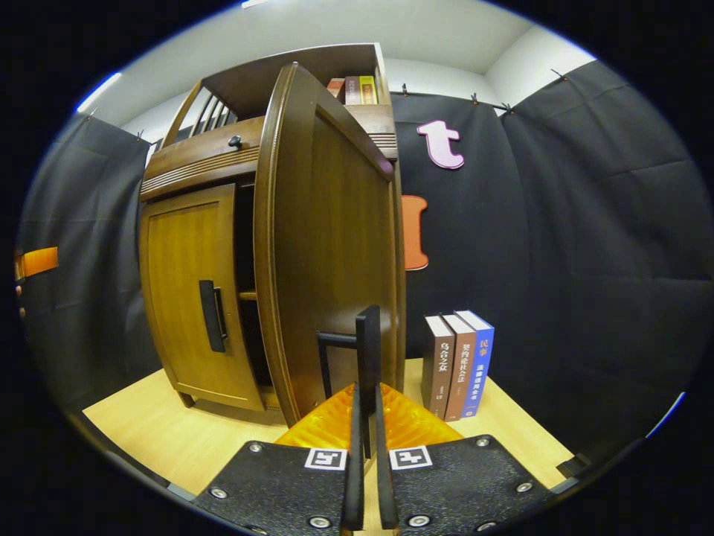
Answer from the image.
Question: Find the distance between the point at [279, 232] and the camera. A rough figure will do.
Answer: It's roughly 13 cm from the lens.

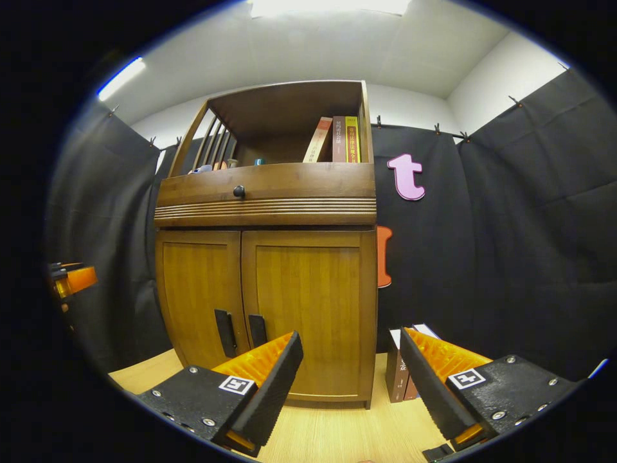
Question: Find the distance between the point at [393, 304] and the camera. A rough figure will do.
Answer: It's roughly 85 cm from the lens.

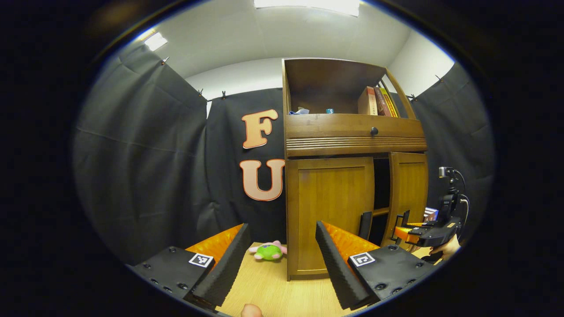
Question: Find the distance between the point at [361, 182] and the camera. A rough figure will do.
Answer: It's roughly 38 cm from the lens.

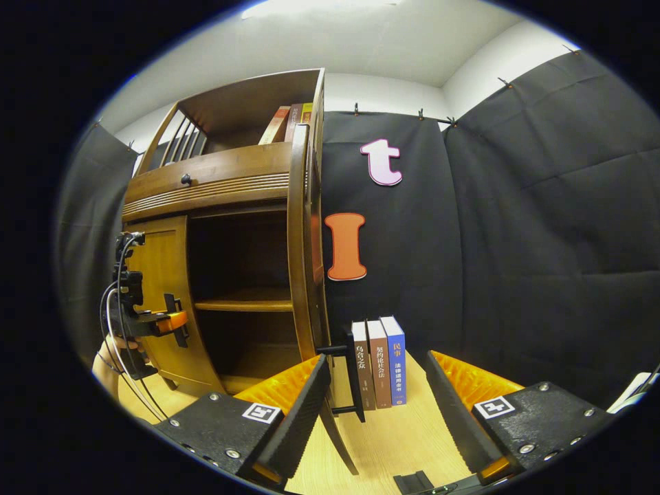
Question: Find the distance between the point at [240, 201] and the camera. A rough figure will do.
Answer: It's roughly 42 cm from the lens.

